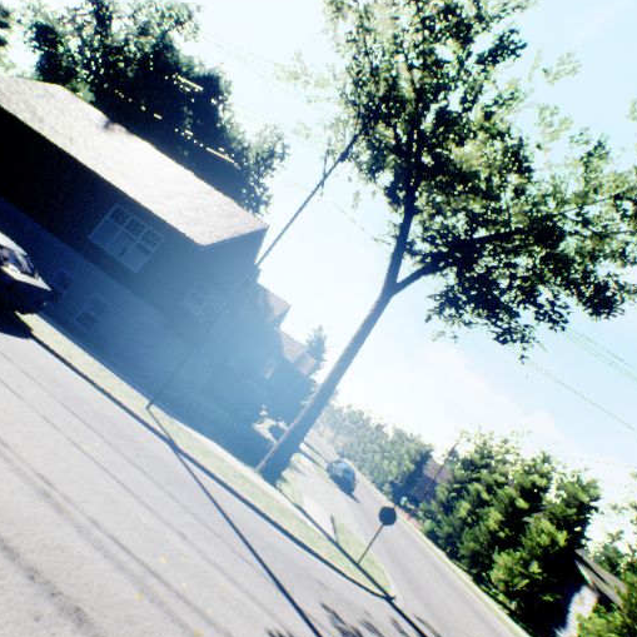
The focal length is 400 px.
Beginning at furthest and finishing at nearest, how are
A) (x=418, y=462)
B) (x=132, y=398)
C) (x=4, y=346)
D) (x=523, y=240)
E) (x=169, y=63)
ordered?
(x=418, y=462)
(x=169, y=63)
(x=523, y=240)
(x=132, y=398)
(x=4, y=346)

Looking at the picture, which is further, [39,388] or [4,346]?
[4,346]

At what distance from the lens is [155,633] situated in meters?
3.60

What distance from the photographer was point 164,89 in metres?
40.4

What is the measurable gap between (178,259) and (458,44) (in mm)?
13307

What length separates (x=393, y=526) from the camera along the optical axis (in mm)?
29085

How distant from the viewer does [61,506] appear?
442 centimetres

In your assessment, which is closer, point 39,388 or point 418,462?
point 39,388

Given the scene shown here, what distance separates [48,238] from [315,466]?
75.3ft

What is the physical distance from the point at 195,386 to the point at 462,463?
30.2 meters

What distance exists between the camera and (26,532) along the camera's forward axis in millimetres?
3659

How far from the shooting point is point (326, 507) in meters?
16.3

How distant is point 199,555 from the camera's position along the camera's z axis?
18.3ft

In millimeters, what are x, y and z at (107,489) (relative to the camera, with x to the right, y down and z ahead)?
(-3083, 2502, 5484)

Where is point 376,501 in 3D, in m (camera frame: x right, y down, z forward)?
(5.86, 19.09, 40.88)

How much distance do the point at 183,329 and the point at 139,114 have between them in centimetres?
3399

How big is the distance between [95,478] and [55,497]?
3.61 feet

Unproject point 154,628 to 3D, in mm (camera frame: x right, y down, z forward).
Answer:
(-1613, 3051, 3645)

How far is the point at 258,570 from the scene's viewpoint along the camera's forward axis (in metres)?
6.47

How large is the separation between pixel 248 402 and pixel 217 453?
24.5 metres

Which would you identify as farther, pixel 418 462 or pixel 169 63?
pixel 418 462

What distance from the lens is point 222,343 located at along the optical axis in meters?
31.5

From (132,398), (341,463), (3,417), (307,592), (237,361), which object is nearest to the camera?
(3,417)
